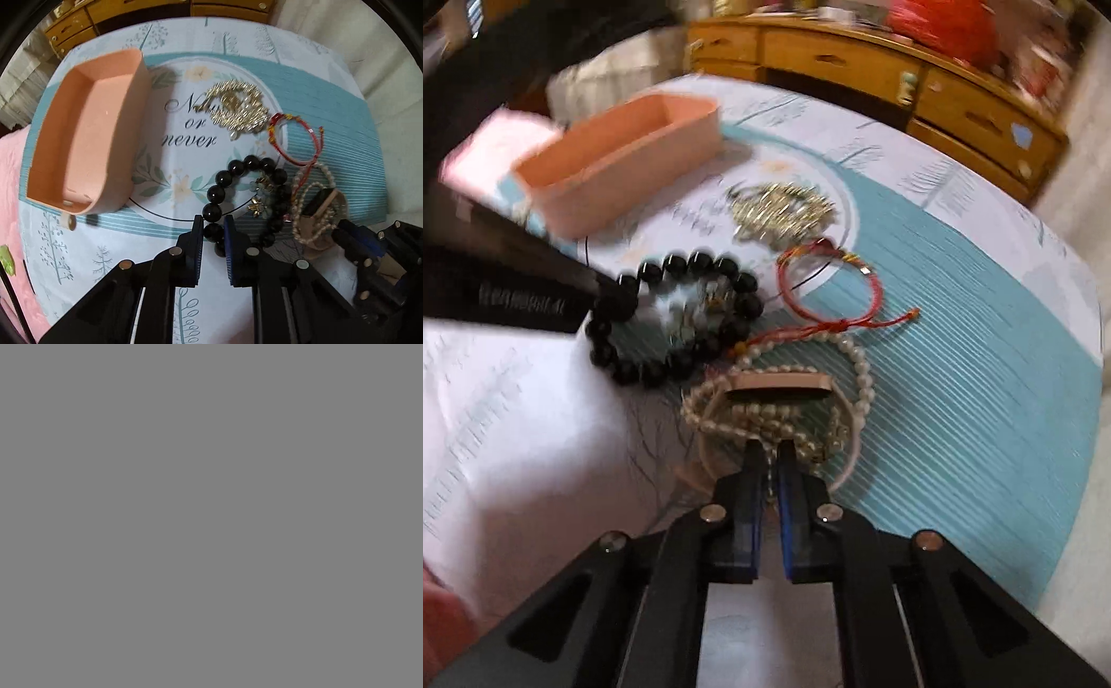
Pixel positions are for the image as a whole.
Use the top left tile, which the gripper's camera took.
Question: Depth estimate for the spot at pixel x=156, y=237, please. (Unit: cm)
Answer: Somewhere near 13.9 cm.

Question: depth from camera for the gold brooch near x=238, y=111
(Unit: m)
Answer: Around 0.157 m.

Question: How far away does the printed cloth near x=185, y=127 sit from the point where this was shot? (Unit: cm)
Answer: The camera is 15.6 cm from the printed cloth near x=185, y=127.

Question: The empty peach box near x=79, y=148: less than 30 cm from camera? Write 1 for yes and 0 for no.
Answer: 1

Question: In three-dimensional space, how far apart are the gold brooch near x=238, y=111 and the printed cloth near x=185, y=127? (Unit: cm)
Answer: Somewhere around 5.7 cm.

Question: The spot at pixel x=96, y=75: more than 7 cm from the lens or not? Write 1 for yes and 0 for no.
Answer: 1

